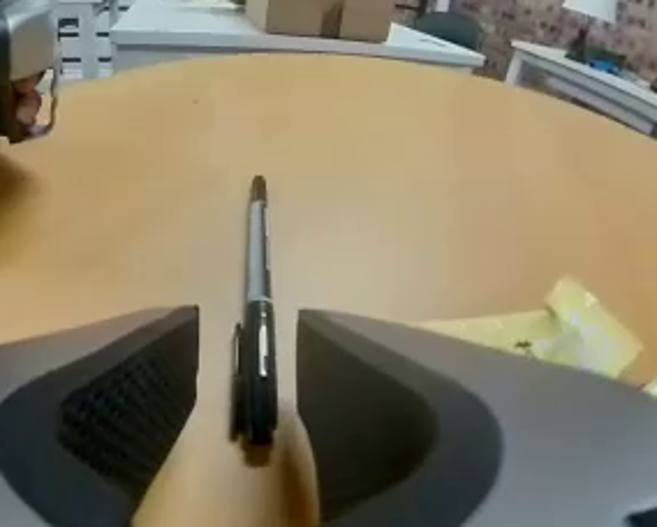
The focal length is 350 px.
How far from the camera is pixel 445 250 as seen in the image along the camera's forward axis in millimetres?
199

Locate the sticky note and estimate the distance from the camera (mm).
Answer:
(547, 338), 149 mm

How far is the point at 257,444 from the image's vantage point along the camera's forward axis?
12.1cm

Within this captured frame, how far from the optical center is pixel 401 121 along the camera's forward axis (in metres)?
0.32

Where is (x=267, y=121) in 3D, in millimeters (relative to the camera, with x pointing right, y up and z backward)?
(-49, 116, -270)

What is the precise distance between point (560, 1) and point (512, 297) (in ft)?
8.10

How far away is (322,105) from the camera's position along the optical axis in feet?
1.04

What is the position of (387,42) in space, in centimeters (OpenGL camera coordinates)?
(13.1, 40.5, -58.0)

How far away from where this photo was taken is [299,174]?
0.22 meters

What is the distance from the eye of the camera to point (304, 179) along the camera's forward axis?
0.22m

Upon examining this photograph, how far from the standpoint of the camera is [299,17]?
18.64 inches

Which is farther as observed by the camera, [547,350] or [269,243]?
[269,243]

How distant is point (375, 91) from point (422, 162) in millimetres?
165

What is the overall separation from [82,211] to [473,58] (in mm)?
823

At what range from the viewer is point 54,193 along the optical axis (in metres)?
0.15

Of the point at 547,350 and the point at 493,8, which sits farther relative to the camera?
the point at 493,8

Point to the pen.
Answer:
(257, 285)

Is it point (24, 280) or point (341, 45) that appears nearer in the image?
point (24, 280)

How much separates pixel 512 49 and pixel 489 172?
2.46 m
